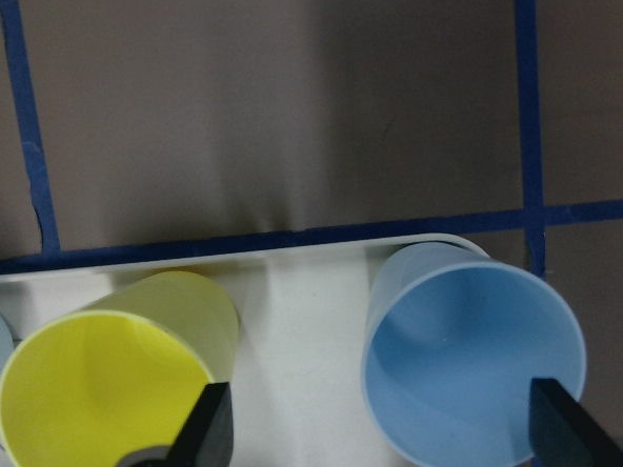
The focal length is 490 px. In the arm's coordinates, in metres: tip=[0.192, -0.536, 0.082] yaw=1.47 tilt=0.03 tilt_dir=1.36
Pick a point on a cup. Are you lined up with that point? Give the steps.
Cup: pixel (474, 366)
Spot straight below the gripper: (374, 375)
Offset right in the picture: about 0.048 m
Offset up in the picture: about -0.017 m
Picture right, in the arm's axes = (cos(yaw), sin(yaw)) = (cos(1.47), sin(1.47)) = (0.101, 0.995)
Picture up, in the arm's axes = (-sin(yaw), cos(yaw)) = (-0.995, 0.101)
Move = offset right * picture right + offset up * picture up = 0.048 * (0.101, 0.995) + (-0.017) * (-0.995, 0.101) = (0.022, 0.046) m
Target = tip + move = (0.192, -0.536) + (0.022, 0.046) = (0.214, -0.490) m
Length of the move = sqrt(0.022^2 + 0.046^2) = 0.051 m
Lined up (within 0.02 m)? 0.051 >= 0.02, so no
